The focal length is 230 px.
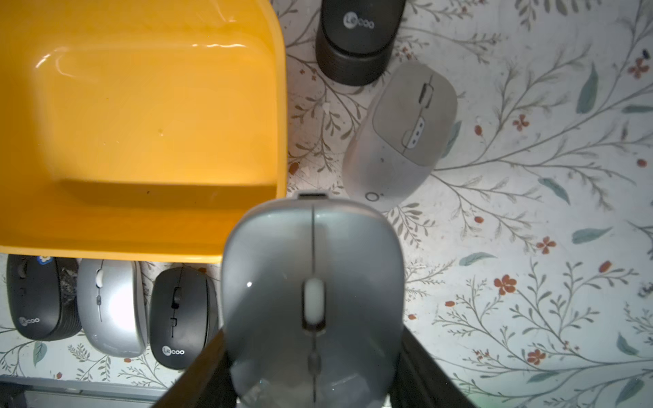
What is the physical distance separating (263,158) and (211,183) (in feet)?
0.176

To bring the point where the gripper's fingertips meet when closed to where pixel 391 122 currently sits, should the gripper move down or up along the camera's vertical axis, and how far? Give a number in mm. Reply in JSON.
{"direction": "up", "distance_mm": 101}

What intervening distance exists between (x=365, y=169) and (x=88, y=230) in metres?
0.233

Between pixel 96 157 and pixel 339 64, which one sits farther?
pixel 96 157

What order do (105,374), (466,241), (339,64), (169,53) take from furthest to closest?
1. (105,374)
2. (466,241)
3. (169,53)
4. (339,64)

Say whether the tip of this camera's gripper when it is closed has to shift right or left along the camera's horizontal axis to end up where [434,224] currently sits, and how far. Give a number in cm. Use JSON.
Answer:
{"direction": "right", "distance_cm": 10.7}

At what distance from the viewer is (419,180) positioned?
0.567 ft

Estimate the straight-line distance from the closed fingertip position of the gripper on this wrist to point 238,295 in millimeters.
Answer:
44

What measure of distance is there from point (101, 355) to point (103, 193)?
6.91 inches

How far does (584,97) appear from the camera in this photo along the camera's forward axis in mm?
186

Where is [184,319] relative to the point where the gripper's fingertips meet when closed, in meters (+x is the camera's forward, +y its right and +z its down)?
(0.115, -0.122, 0.052)

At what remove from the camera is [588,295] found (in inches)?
8.38

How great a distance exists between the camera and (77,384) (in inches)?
10.38

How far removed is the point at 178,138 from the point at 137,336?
186 millimetres

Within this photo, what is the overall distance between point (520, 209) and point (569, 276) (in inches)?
3.09

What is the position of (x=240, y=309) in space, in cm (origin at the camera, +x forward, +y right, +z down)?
(6.8, -2.3, 3.0)

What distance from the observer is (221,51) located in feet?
0.612

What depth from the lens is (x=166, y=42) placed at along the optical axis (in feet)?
0.613

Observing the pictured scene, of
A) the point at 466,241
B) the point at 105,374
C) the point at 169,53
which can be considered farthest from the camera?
the point at 105,374

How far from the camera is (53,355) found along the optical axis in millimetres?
258

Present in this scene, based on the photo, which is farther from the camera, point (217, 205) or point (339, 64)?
point (217, 205)

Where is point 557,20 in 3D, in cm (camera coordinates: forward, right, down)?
(17.8, 18.8, -13.0)

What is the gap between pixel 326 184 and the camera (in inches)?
8.20

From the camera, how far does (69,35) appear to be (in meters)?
0.186

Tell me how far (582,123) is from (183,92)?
0.336 meters

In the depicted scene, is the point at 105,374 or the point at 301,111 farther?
the point at 105,374

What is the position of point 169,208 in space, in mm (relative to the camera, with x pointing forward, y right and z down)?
(216, -139, 8)
